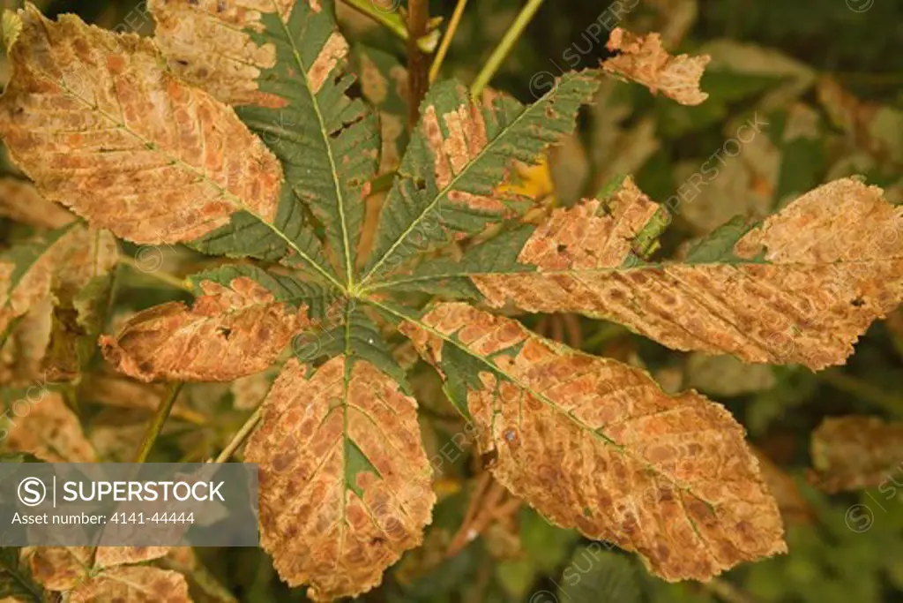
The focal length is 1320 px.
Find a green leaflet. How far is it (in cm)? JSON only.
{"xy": [466, 165], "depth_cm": 42.2}
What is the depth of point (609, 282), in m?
0.41
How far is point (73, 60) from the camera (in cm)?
39.9
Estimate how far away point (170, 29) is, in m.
0.41
